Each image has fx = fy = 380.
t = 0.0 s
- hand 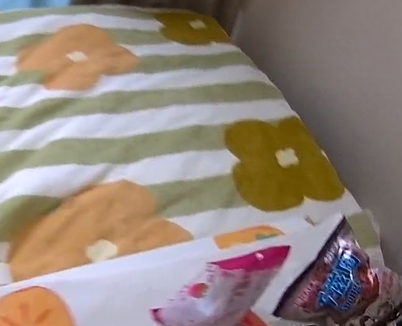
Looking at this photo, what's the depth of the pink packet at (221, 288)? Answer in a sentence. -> I'd estimate 28.9cm.
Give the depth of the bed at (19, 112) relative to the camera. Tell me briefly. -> 72.6cm or so.
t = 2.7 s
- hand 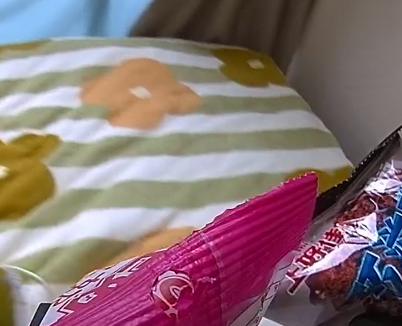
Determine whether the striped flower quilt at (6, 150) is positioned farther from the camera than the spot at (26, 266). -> Yep.
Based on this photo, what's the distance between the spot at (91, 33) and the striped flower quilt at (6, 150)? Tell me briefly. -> 74.9cm
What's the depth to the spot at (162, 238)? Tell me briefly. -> Somewhere near 66.2cm.
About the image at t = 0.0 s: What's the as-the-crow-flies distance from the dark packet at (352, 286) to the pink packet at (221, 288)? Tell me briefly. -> roughly 13.5cm
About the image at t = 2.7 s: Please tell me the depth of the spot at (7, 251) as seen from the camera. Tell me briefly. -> About 55.3cm from the camera.
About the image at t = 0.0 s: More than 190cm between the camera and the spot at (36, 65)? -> Nope.
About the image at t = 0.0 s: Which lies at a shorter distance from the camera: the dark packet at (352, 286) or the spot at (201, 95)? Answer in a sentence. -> I'd say the dark packet at (352, 286).
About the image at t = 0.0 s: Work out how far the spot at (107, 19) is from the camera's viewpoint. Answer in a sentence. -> I'd say 105.5cm.
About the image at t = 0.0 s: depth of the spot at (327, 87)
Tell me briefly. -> 100.2cm or so.
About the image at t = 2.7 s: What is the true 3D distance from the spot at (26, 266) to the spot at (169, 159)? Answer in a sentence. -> I'd say 38.6cm.
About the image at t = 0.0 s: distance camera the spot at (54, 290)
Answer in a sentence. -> I'd estimate 31.3cm.
